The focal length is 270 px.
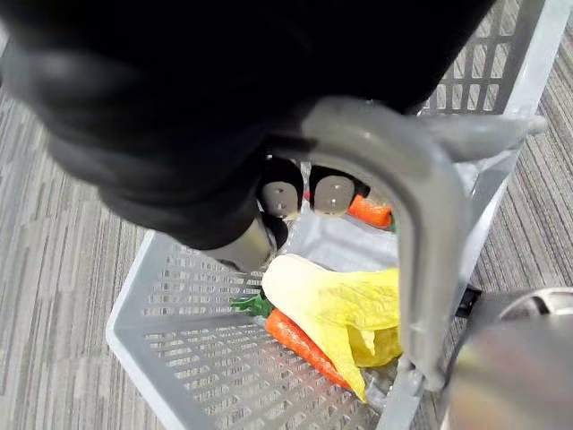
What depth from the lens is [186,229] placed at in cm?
7.1

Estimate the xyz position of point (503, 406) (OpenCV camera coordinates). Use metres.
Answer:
(0.101, 0.082, 0.120)

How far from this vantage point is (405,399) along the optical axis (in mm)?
166

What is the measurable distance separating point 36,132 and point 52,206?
1.614 ft

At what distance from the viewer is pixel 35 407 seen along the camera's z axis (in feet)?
2.313

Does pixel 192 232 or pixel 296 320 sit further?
pixel 296 320

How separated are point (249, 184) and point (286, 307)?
0.260 meters

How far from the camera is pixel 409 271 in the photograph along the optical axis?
76 mm

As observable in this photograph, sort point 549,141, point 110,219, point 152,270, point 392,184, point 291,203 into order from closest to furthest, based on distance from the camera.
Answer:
point 392,184, point 291,203, point 152,270, point 549,141, point 110,219

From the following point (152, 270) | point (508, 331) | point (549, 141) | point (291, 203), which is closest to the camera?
point (291, 203)

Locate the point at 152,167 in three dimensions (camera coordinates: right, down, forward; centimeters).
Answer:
(-2.5, -1.1, 5.4)

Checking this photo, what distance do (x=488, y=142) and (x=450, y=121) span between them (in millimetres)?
15

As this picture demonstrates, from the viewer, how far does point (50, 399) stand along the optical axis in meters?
0.695

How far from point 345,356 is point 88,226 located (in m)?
0.909

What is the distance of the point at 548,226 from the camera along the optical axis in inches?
16.90

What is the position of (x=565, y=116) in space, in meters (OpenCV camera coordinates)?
(0.507, -0.192, 0.470)

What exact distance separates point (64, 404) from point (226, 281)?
0.694m

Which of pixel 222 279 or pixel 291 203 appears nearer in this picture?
pixel 291 203

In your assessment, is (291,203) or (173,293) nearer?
(291,203)

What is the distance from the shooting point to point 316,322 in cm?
28.7

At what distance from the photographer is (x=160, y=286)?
27.8 cm

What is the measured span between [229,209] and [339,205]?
1.87 inches

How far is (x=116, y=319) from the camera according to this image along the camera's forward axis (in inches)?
10.03
